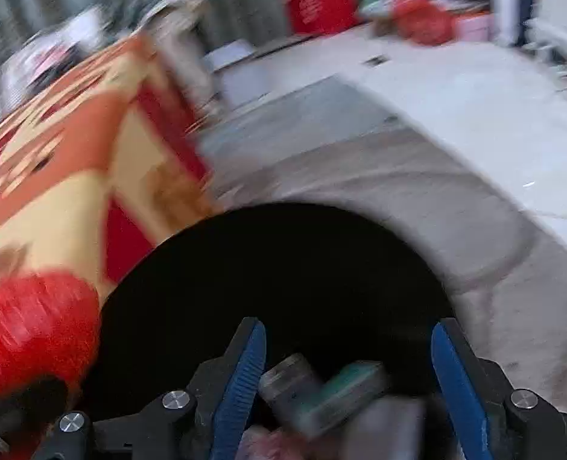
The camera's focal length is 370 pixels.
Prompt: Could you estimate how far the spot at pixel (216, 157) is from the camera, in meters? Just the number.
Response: 1.25

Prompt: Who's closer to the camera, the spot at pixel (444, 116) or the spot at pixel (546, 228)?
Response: spot at pixel (546, 228)

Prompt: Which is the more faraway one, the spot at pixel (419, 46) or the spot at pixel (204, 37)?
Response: spot at pixel (204, 37)

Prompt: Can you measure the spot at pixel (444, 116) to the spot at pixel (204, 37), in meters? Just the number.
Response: 1.42

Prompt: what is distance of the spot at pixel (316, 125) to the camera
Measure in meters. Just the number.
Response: 1.20

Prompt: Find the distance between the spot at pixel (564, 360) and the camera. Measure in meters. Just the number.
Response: 0.48

